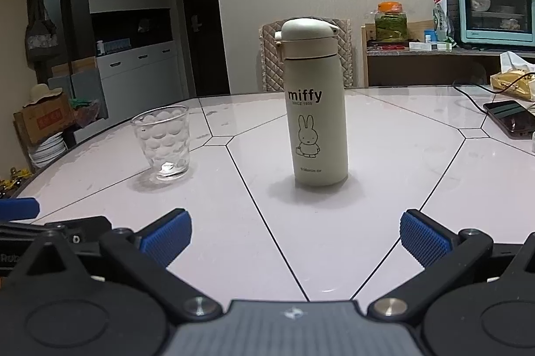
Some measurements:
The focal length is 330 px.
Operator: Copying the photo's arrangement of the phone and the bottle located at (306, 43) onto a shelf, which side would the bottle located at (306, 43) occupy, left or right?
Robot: left
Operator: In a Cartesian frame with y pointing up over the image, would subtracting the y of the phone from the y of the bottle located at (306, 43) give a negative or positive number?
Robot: positive
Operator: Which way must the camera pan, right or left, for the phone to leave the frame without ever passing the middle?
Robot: left
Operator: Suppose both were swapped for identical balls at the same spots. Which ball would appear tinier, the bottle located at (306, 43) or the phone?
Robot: the phone
